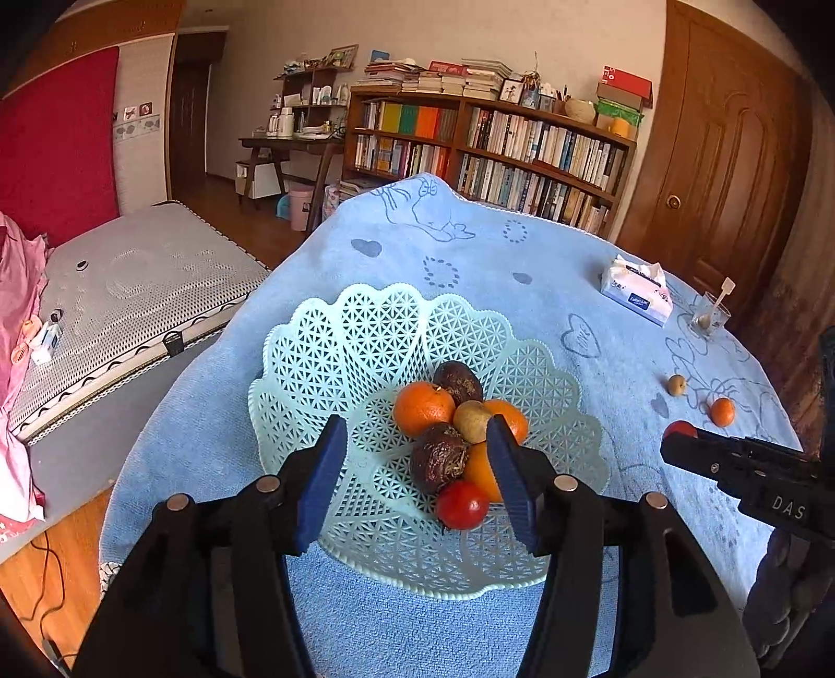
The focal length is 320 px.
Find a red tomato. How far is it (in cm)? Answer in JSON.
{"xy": [462, 505], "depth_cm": 15.2}
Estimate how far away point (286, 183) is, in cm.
267.3
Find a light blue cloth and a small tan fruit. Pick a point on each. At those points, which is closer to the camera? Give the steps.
Light blue cloth: pixel (528, 269), depth: about 45.0 cm
Small tan fruit: pixel (470, 418), depth: about 18.2 cm
Depths: 18.2 < 45.0
Closer: small tan fruit
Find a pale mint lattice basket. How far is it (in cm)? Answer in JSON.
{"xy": [343, 359], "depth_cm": 22.0}
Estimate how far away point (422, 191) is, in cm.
43.5
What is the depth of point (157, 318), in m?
0.738
